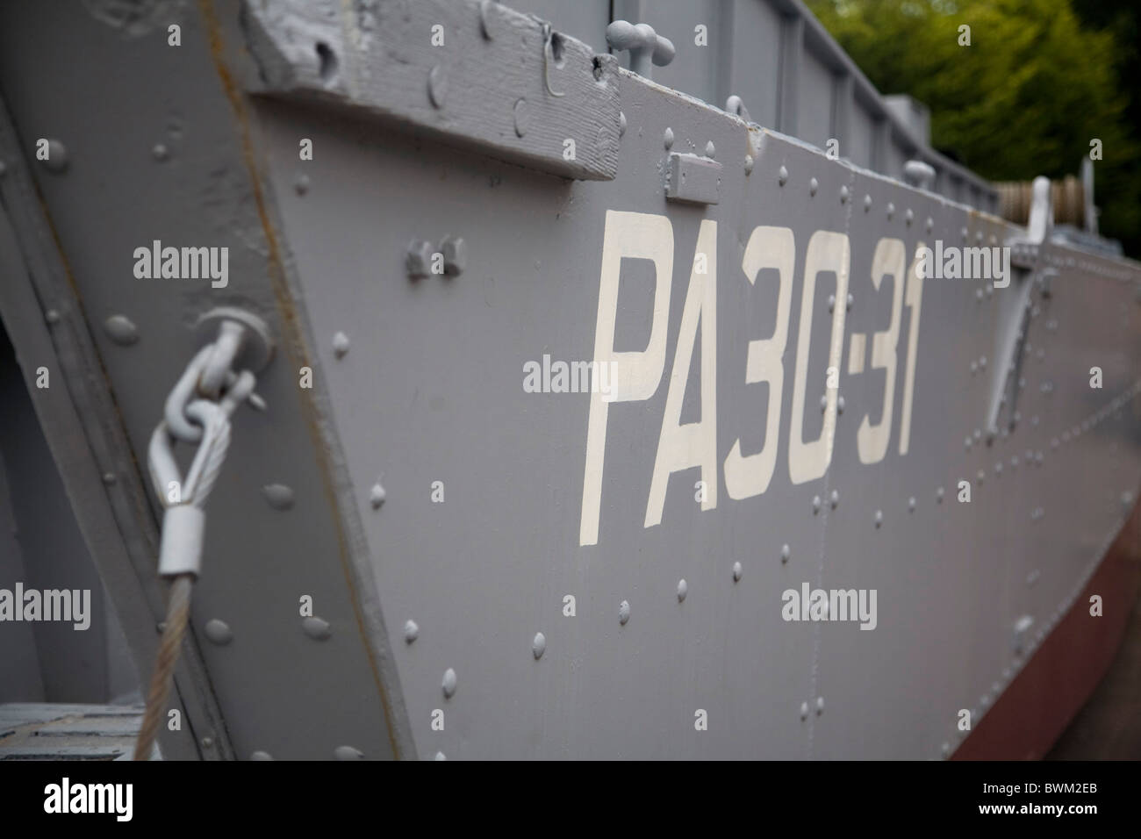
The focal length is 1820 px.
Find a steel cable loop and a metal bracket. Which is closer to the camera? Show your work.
Steel cable loop: at (185, 523), depth ≈ 173.7 cm
Metal bracket: at (1019, 308), depth ≈ 450.6 cm
Comparison: 173.7 < 450.6
Answer: steel cable loop
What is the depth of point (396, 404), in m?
1.956
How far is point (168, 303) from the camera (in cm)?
185.5
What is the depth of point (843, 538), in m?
3.333
